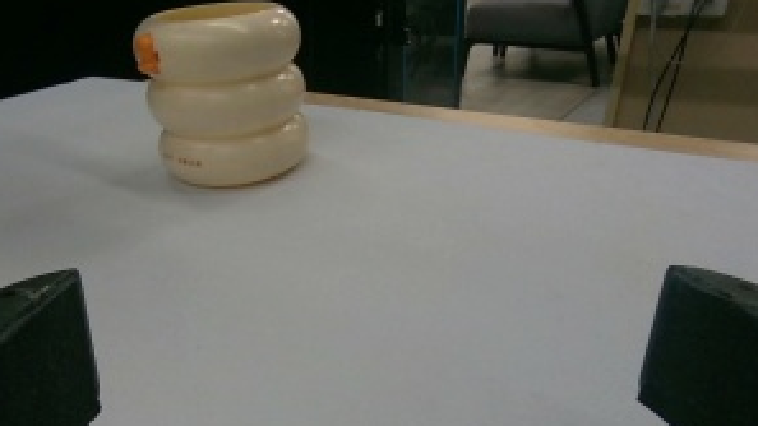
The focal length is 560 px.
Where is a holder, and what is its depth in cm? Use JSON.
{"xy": [228, 93], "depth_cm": 32.5}
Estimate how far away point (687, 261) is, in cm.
25.2
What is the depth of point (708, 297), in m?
0.077
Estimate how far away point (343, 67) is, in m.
1.499
